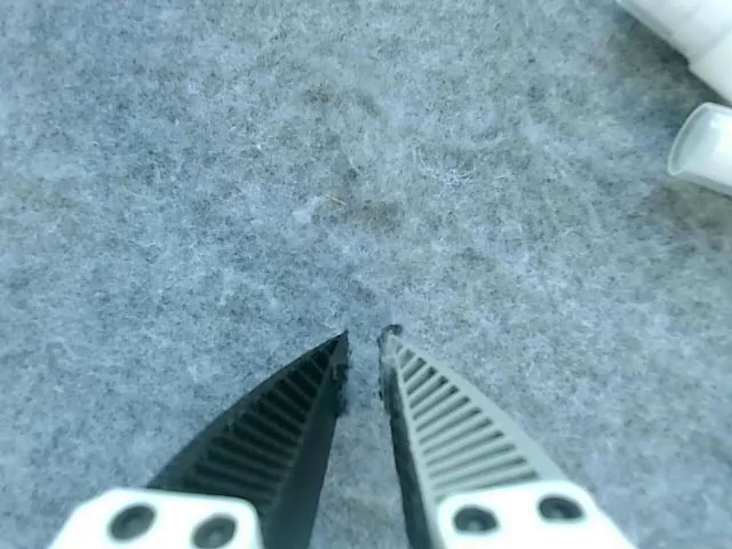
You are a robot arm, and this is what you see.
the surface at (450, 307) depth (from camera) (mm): 132
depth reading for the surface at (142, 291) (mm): 141
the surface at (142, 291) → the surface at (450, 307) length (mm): 83
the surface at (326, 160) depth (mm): 137
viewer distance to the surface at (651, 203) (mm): 129
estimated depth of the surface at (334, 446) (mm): 132
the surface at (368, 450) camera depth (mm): 132
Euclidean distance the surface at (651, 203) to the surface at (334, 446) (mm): 100
